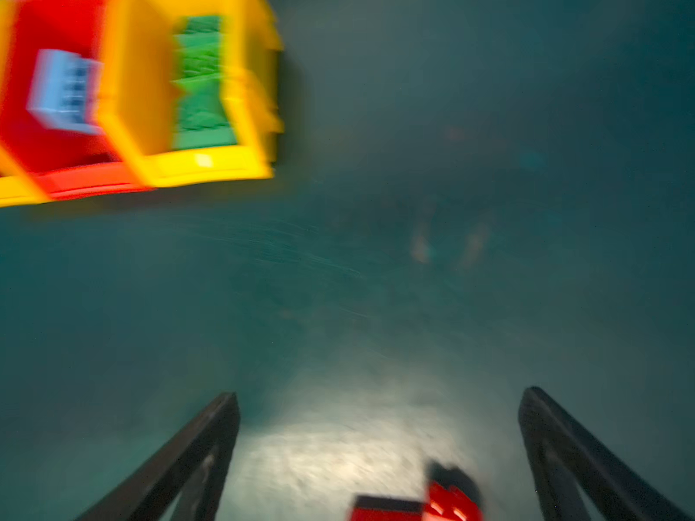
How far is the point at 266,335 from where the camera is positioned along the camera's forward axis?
0.279 m

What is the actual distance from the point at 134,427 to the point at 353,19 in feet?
1.415

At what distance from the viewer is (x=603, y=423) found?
21.7 centimetres

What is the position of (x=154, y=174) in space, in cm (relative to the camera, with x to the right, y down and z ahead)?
(-17.8, -7.5, 28.1)

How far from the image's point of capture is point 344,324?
0.265 metres

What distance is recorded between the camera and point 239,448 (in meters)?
0.274

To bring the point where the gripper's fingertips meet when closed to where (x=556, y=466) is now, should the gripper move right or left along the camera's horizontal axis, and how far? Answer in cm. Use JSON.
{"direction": "right", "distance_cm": 5.2}

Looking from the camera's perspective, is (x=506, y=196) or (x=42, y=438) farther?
(x=42, y=438)

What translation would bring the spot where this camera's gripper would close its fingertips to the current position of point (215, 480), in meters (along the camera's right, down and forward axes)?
(-0.043, 0.014, -0.006)

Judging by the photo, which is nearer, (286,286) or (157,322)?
(286,286)

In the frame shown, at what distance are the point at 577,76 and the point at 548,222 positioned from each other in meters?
0.130

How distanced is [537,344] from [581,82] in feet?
0.720

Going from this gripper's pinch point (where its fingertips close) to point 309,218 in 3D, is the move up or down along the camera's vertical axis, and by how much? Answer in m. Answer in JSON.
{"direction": "up", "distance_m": 0.084}

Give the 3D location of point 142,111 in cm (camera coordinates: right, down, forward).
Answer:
(-18.1, -12.5, 26.6)

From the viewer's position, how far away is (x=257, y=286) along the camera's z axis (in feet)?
0.937

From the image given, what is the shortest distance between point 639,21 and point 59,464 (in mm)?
661

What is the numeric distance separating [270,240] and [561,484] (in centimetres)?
25.8

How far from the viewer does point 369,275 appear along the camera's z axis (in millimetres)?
264

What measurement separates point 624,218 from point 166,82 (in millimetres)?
428

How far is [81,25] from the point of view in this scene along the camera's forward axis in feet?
1.048

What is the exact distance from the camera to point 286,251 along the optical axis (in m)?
0.283

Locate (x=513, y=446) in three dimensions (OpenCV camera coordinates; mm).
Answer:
(130, 136, 228)

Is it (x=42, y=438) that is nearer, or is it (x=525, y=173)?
(x=525, y=173)

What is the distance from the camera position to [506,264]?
9.48 inches

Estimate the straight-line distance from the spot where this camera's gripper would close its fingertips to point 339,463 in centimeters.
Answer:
19.4
